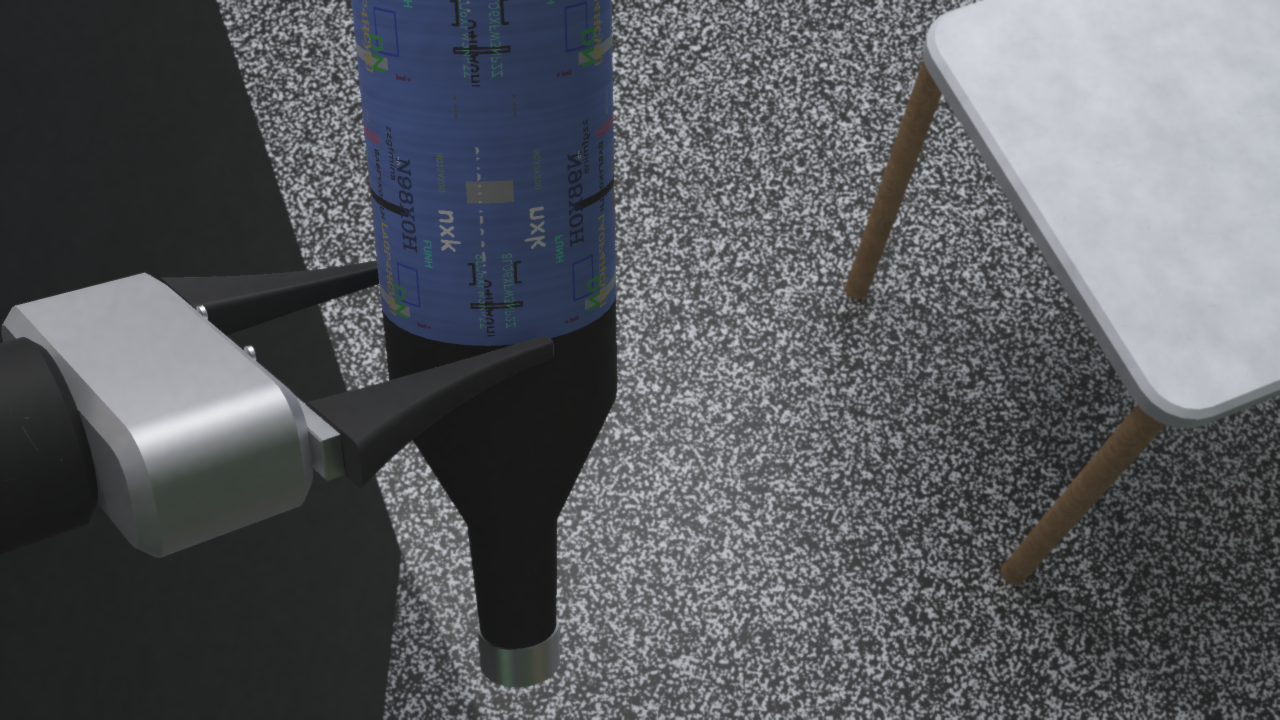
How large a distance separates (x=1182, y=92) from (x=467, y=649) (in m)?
0.881

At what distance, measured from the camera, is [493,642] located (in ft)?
1.679

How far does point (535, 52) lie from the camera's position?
391 mm

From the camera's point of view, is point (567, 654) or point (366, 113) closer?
point (366, 113)

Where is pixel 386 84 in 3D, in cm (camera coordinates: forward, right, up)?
(40.1, -7.2, 7.8)

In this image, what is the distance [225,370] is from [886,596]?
123.0 centimetres

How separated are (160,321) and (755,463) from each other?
3.991 feet

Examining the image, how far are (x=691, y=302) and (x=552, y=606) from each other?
117.4 cm

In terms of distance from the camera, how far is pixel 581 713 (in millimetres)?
1450

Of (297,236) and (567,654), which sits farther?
(297,236)

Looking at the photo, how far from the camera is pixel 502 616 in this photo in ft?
1.652

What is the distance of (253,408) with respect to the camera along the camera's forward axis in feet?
1.184

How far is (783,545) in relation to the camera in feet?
5.053

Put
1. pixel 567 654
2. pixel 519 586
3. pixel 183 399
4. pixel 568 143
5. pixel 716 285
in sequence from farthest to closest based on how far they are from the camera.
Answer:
pixel 716 285, pixel 567 654, pixel 519 586, pixel 568 143, pixel 183 399

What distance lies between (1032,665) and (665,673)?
38.7 centimetres

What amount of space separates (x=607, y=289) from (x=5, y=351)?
174 millimetres

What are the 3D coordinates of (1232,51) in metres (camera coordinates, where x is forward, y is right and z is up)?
(1.284, 0.538, 0.280)

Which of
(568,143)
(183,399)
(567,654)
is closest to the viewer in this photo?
(183,399)

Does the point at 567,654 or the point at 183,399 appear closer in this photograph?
the point at 183,399

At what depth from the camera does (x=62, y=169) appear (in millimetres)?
543

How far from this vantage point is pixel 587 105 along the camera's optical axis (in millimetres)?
410

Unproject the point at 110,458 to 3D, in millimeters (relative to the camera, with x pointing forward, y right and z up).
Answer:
(352, -132, -24)

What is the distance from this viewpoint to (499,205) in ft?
1.337
